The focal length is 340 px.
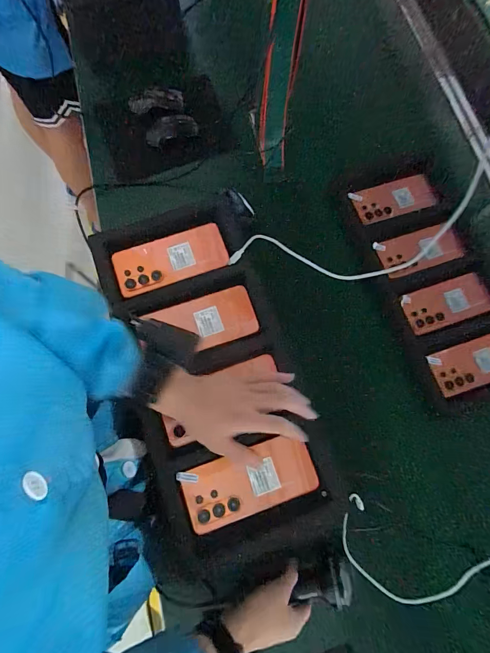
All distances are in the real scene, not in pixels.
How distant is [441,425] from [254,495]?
0.32 metres

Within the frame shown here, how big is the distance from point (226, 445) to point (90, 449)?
14.9 cm

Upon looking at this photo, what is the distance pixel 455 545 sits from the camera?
0.45m

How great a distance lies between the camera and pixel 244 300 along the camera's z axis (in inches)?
42.68

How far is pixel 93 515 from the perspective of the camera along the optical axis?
0.983ft

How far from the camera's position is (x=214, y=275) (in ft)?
1.69

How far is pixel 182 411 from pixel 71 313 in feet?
0.51

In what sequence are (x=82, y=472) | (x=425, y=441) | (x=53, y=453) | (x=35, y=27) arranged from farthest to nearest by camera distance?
(x=35, y=27) → (x=425, y=441) → (x=82, y=472) → (x=53, y=453)

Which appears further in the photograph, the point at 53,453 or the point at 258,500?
the point at 258,500

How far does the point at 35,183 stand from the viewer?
1.83 meters

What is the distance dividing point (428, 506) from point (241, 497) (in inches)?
10.57

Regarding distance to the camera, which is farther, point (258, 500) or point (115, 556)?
point (258, 500)

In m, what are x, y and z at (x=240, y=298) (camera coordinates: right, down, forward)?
(-0.015, -0.090, 1.084)

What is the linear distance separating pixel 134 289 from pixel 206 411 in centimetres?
22.6

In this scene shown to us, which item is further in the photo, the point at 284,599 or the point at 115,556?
the point at 284,599

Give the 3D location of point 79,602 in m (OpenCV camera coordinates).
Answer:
(-0.122, 0.203, 0.253)

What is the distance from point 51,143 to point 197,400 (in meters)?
1.37

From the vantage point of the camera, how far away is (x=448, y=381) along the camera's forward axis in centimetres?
58.5

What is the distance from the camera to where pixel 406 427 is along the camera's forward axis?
0.55m

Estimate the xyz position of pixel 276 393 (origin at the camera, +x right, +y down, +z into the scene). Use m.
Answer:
(0.036, 0.078, 0.400)

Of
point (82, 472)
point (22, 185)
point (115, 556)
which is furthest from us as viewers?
point (22, 185)

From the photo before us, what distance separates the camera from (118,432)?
454mm

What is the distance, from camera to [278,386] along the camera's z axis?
407mm
